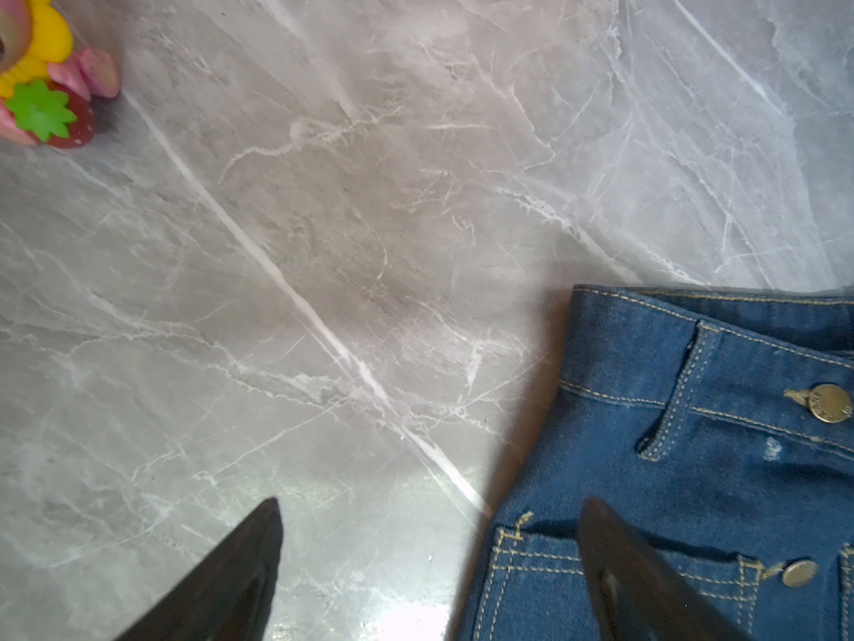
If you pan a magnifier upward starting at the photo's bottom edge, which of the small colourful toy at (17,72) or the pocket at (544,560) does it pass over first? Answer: the pocket
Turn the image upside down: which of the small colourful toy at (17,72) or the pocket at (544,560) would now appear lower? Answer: the small colourful toy
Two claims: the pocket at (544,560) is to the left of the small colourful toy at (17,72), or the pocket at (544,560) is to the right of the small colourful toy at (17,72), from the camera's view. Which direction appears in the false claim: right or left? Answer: left
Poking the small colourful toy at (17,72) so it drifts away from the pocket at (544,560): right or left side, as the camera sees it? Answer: right
